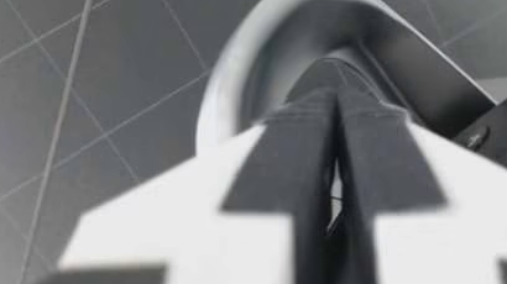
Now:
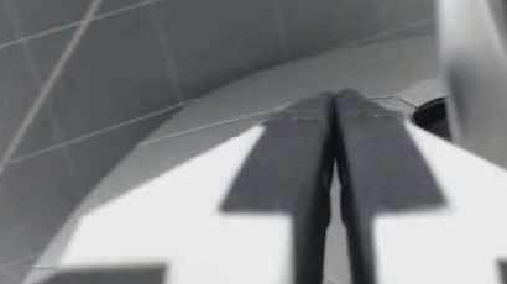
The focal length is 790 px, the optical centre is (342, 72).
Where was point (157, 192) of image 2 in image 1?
on the gripper
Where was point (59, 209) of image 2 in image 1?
out of view
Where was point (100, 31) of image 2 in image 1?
[69, 177]
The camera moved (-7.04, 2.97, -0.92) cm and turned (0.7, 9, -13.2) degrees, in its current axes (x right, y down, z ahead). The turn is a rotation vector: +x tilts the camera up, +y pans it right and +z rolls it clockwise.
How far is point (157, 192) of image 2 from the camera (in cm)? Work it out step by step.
In image 1: it moves with the camera, so can't triangulate
Depth ≈ 7.5 cm
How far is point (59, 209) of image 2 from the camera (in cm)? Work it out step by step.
In image 1: out of view, so can't triangulate
Depth ≈ 31.9 cm
